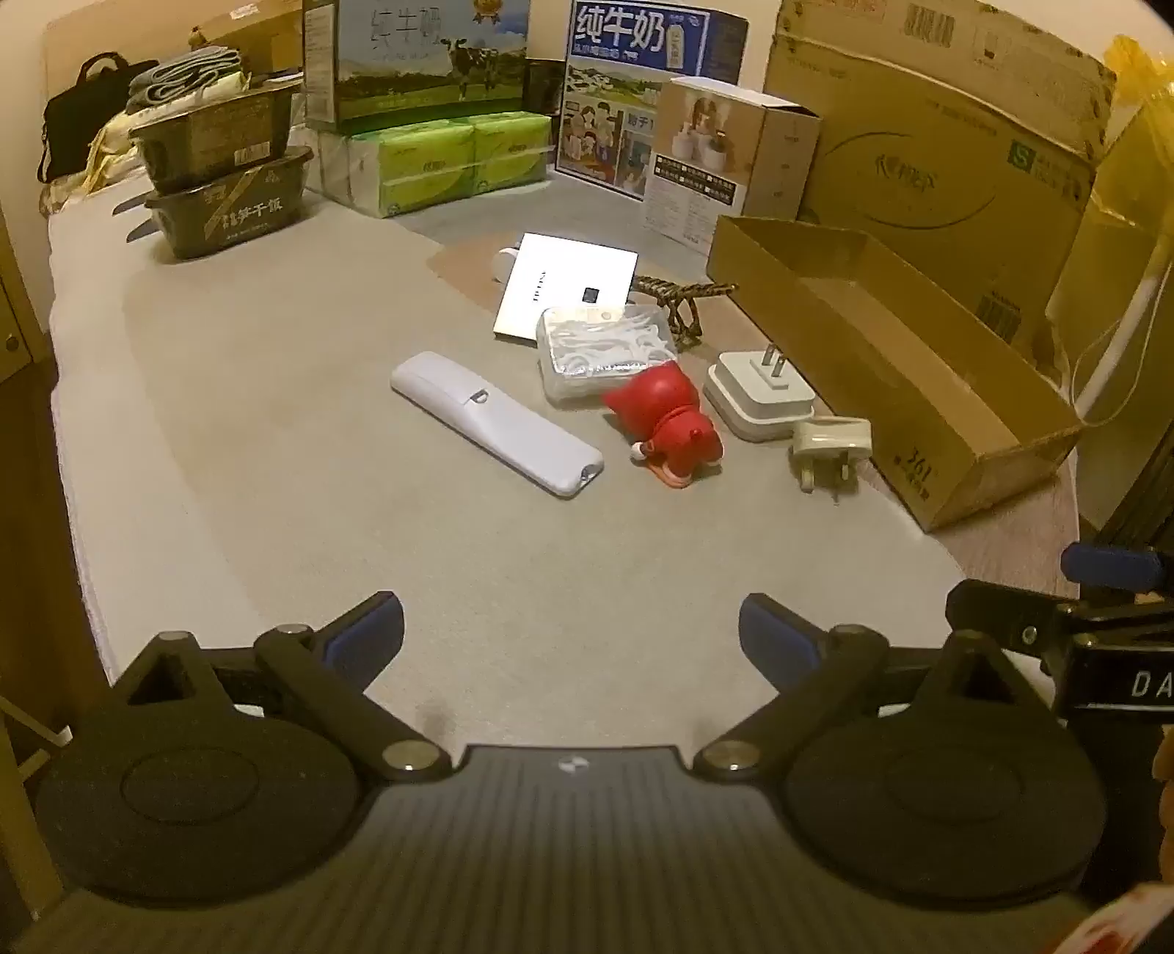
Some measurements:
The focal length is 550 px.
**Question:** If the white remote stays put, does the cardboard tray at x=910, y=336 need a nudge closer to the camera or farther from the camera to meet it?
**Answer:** Closer.

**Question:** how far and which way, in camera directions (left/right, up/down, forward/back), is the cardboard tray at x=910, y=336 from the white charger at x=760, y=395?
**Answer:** Right 0.238 m; up 0.092 m; forward 0.158 m.

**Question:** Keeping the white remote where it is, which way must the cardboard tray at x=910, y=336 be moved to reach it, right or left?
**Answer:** Left.

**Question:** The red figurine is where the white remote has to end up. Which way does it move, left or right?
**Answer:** Right.

